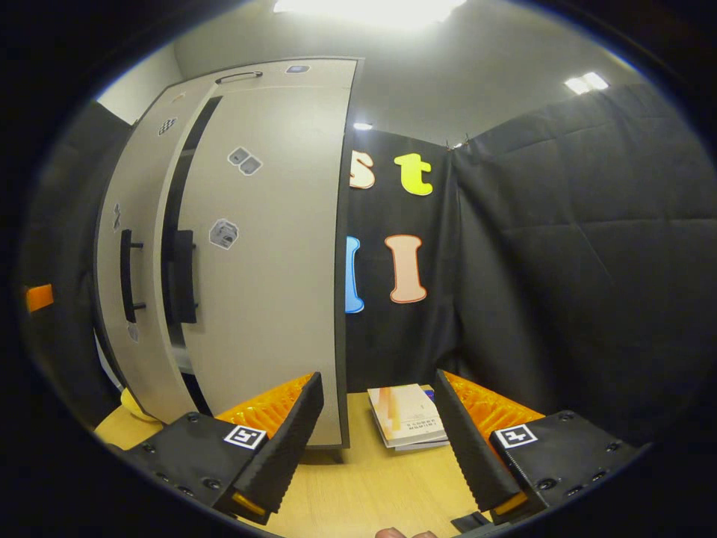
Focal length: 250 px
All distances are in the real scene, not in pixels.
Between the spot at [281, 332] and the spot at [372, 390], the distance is 0.49 meters.
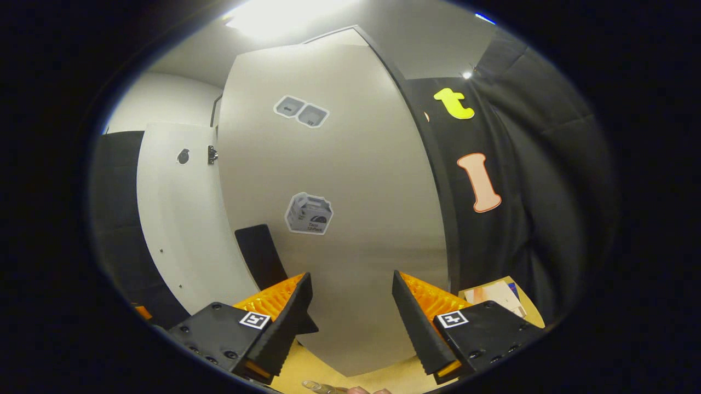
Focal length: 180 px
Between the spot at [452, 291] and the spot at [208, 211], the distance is 0.68 meters.
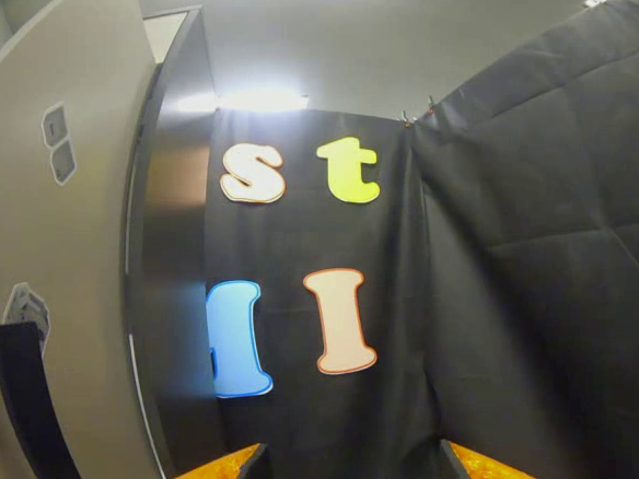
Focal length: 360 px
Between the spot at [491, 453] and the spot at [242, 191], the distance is 1.02 meters.
